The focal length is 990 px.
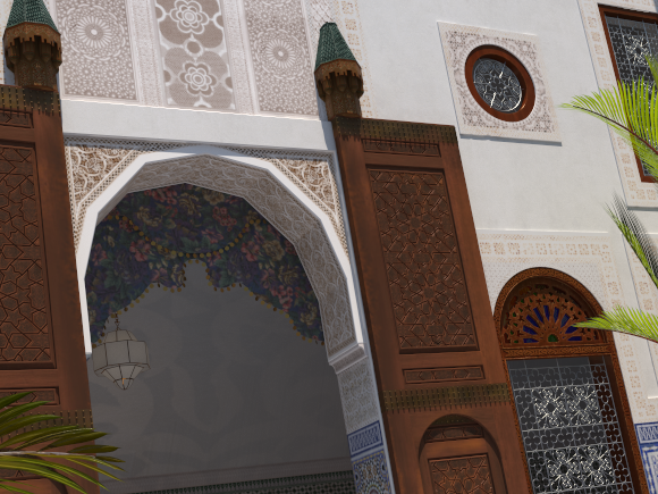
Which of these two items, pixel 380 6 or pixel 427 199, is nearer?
pixel 427 199

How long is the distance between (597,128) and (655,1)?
99cm

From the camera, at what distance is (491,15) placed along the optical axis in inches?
187

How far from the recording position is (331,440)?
6144 millimetres

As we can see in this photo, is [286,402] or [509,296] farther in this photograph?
[286,402]

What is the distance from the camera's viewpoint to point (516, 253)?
428 cm

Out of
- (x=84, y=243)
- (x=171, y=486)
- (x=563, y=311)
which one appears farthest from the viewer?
(x=171, y=486)

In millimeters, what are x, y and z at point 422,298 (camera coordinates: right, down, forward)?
(369, 203, 3907)

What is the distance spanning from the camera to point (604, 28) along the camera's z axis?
16.6 ft

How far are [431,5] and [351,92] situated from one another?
2.57 ft

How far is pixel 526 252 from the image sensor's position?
4.31m

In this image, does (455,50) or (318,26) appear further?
(455,50)

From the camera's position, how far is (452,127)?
4.29m

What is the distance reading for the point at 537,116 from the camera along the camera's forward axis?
4631mm

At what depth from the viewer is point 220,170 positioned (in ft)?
12.8

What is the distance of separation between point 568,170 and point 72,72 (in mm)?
2247

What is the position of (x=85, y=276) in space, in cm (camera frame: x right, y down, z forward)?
(-90, 11, 370)

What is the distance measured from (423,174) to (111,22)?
1.35 metres

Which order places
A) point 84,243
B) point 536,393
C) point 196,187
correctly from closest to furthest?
point 84,243, point 196,187, point 536,393

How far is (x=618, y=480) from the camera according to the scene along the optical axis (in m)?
4.24

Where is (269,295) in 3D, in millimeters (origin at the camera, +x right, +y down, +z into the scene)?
(-239, 199, 4004)

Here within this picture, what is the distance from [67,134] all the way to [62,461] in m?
1.17

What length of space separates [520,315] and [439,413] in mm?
694
